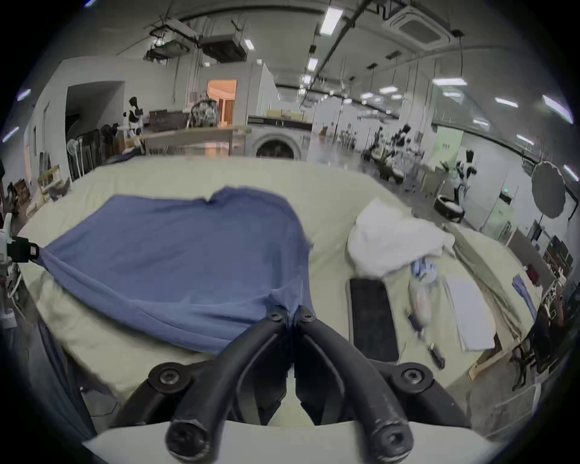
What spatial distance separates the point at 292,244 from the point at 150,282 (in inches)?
11.11

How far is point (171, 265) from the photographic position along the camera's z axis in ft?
0.879

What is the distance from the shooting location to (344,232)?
1.375 ft

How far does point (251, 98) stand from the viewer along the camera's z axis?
15.566ft

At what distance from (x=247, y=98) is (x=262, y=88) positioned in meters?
0.720

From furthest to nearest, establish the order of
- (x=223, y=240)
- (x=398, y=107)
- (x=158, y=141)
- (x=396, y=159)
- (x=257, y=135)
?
1. (x=398, y=107)
2. (x=396, y=159)
3. (x=257, y=135)
4. (x=158, y=141)
5. (x=223, y=240)

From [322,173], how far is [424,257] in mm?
625

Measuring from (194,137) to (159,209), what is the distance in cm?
96.6

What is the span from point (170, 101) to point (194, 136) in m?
5.745

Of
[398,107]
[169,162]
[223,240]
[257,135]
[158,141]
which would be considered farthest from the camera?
[398,107]

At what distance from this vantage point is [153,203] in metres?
0.401

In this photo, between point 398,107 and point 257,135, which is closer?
point 257,135

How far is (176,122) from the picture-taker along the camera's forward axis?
908mm

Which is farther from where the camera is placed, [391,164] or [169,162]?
[391,164]

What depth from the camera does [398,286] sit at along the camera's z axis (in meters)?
0.289

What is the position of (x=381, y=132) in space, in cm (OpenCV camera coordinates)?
(352.0, -382.2, 524.3)

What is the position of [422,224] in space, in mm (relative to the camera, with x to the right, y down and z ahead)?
(459, -25, 480)

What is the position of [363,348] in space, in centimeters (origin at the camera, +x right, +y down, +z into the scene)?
(10.2, 16.2, 19.0)

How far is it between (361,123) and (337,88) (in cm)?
180.3

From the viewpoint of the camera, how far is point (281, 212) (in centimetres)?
44.5

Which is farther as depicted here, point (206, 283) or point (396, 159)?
point (396, 159)

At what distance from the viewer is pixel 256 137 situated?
1363 millimetres

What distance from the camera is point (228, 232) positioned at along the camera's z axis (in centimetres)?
36.5
